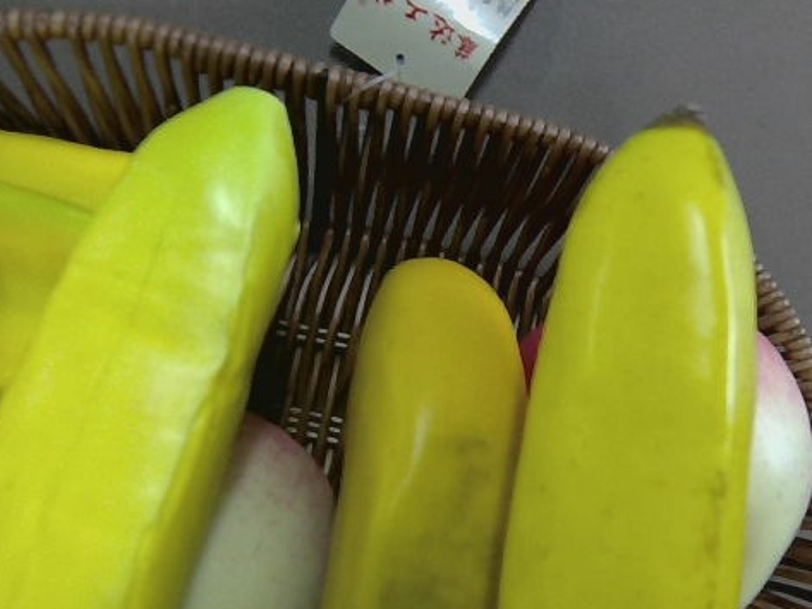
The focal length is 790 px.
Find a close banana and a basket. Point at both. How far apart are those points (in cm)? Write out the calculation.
Close banana: at (620, 575), depth ≈ 10.3 cm
Basket: at (411, 172), depth ≈ 21.3 cm
Gap in the image plane ≈ 8.6 cm
Depth gap = 21.3 − 10.3 = 11.0 cm
Straight-line distance = √(gap in the image plane² + depth gap²) = √(8.6² + 11.0²) = 14.0 cm
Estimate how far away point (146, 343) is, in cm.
13.4
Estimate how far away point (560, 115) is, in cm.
24.7
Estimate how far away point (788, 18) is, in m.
0.257
